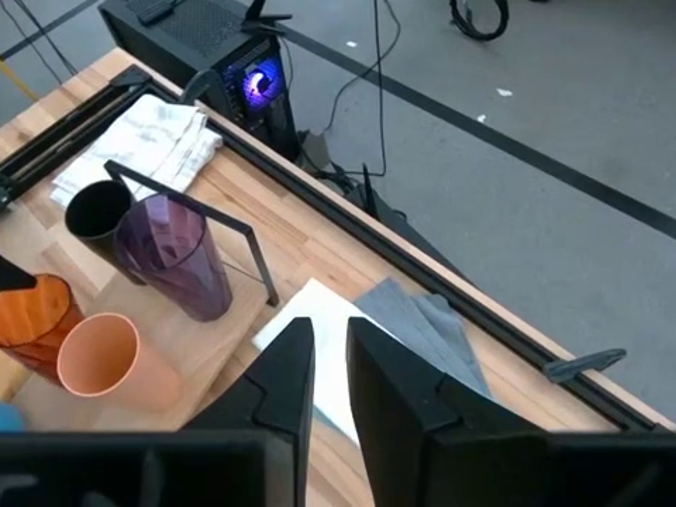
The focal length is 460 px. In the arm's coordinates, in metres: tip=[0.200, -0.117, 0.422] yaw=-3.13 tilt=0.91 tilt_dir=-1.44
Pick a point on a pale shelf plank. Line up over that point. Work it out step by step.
Pale shelf plank: at (214, 342)
Going straight down, the gripper lands at: (367, 486)
Gap right in the picture ≈ -0.163 m
Gap up in the picture ≈ 0.149 m
Picture right, in the arm's axes = (cos(yaw), sin(yaw)) = (cos(-3.13), sin(-3.13)) = (-1.000, -0.012)
Picture up, in the arm's axes = (-sin(yaw), cos(yaw)) = (0.012, -1.000)
Move = gap right × picture right + gap up × picture up = -0.163 × (-1.000, -0.012) + 0.149 × (0.012, -1.000) = (0.165, -0.147) m
Goal = tip + move = (0.200, -0.117) + (0.165, -0.147) = (0.365, -0.264) m
Distance to move = √(0.165² + (-0.147)²) = 0.221 m
Lined up before moving (within 0.02 m)? 0.221 ≥ 0.02, so no
